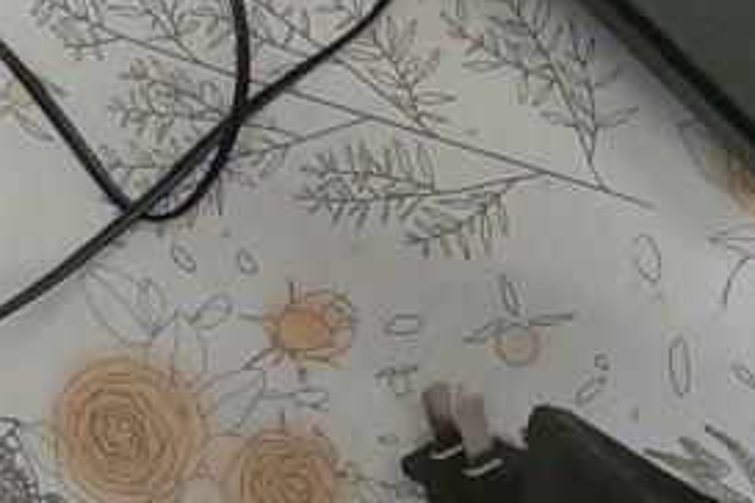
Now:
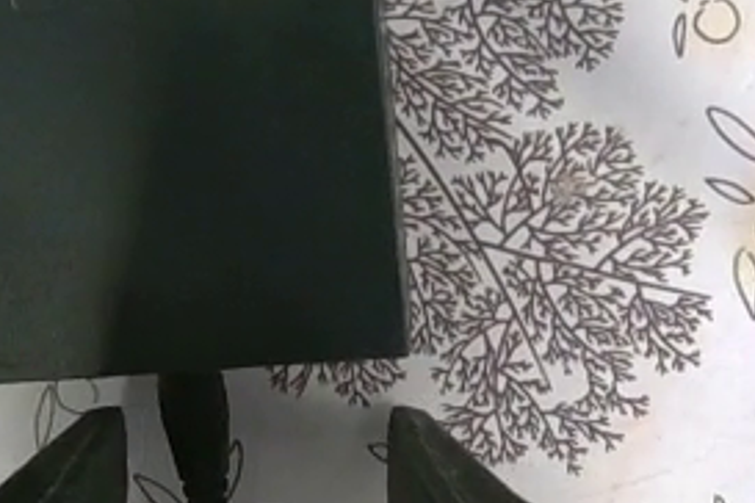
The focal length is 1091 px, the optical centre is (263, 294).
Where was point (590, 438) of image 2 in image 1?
out of view
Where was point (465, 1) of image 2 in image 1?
out of view
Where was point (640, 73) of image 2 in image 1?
out of view
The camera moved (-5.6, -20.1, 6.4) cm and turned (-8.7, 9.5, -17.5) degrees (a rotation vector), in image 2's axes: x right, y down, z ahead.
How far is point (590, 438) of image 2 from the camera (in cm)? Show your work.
Same point in image 1: out of view, so can't triangulate
Depth ≈ 14.9 cm
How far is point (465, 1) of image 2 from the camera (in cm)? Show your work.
Same point in image 1: out of view, so can't triangulate
Depth ≈ 13.9 cm
